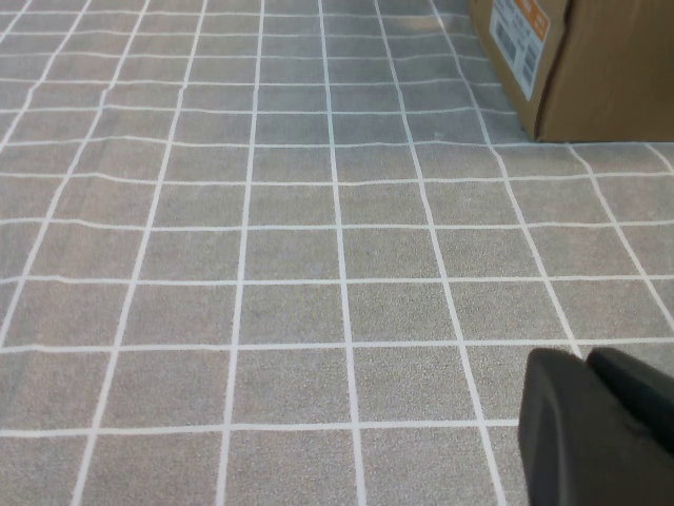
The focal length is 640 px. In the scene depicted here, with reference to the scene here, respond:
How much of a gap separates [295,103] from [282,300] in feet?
0.585

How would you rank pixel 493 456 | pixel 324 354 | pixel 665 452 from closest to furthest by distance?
pixel 665 452 < pixel 493 456 < pixel 324 354

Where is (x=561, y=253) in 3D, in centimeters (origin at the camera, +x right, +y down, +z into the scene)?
(11.3, -0.7, 31.8)

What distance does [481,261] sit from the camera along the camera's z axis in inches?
12.29

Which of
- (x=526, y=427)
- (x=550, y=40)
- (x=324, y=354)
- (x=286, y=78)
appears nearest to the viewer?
(x=526, y=427)

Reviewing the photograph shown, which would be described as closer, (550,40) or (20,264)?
(20,264)

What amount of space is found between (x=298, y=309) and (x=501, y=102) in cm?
23.0

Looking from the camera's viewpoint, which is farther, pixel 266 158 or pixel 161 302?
pixel 266 158

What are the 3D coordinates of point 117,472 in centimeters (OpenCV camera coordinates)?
(-7.6, 7.2, 22.7)

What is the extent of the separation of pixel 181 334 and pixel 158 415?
0.040 meters

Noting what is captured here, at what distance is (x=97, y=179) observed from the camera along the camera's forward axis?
0.352m

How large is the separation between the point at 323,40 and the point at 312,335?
296 millimetres

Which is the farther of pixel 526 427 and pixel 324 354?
pixel 324 354

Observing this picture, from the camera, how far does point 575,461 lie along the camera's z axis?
7.6 centimetres

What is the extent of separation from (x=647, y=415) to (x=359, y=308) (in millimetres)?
203

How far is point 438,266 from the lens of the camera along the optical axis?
1.013 feet

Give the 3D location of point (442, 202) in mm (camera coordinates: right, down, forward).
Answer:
(59, -35, 346)

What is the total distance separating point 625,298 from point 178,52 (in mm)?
346

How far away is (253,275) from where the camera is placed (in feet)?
0.988

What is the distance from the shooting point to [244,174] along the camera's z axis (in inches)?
14.17

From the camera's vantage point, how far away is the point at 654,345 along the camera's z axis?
277mm

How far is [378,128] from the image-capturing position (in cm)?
40.0

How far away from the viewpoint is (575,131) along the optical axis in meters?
0.386
